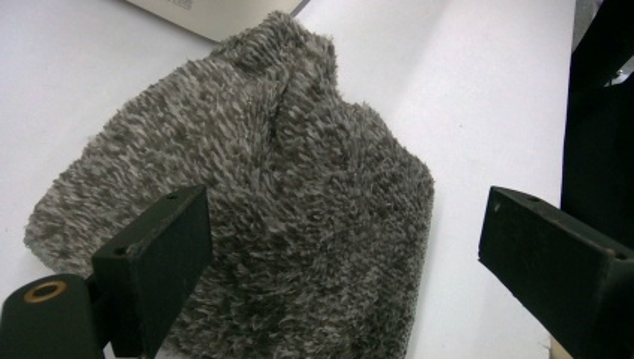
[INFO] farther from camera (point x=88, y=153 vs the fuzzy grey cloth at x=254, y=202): Point x=88, y=153
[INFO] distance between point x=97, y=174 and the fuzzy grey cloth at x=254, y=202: 7 centimeters
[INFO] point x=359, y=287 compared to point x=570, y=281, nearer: Point x=570, y=281
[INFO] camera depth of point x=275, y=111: 12 centimeters
